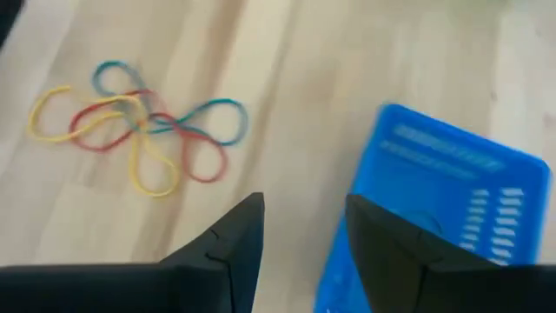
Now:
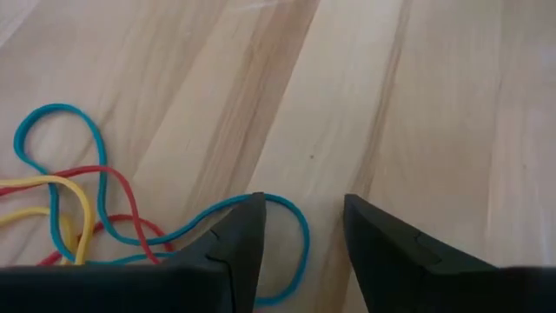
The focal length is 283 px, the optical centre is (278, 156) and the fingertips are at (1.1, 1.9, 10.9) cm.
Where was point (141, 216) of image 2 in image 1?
[168, 112]
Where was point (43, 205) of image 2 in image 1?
[116, 111]
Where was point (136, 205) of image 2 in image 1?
[165, 108]
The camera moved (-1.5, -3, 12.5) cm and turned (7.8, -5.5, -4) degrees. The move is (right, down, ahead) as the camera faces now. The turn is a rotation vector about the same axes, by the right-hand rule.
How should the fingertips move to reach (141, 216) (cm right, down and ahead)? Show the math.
Same point in image 1: (168, 112)
Lens distortion: small
With the camera's turn undone = (168, 112) rotated by (-7.8, 5.5, 4) degrees = (201, 145)
Shift in y = 145 − 216 = -71 px
Pixels from centre = 145 − 156 = -11 px
Depth = (focal length × move down − pixels from centre × move ahead) / shift = (283 × (-3) − (-11) × 12.5) / (-71) = (-849 − (-137.5)) / (-71) = -711.5 / (-71) = 10.0 cm
Right of the camera = (x − centre x) × depth / focal length = (141 − 278) × 10.0 / 283 = -4.8 cm
Down from the camera = (y − centre y) × depth / focal length = (216 − 156) × 10.0 / 283 = 2.1 cm
Offset = (right, down, depth) − fingertips = (-4.8, 2.1, 10.0) − (1.1, 1.9, 10.9) = (-5.9, 0.2, -0.9) cm
Would closing now pinch that exact spot? no
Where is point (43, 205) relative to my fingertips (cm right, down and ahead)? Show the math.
Same point in image 1: (116, 111)
Lens distortion: small
With the camera's turn undone = (116, 111) rotated by (-7.8, 5.5, 4) degrees = (154, 142)
Shift in x = 154 − 43 = 111 px
Pixels from centre = 154 − 278 = -124 px
Depth = (focal length × move right − pixels from centre × move ahead) / shift = (283 × (-1.5) − (-124) × 12.5) / 111 = (-424.5 − (-1550)) / 111 = 1125.5 / 111 = 10.1 cm
Right of the camera ≈ -8.6 cm
Down from the camera ≈ 1.8 cm
Offset = (right, down, depth) − fingertips = (-8.6, 1.8, 10.1) − (1.1, 1.9, 10.9) = (-9.7, -0.1, -0.8) cm
Would closing now pinch that exact spot? no
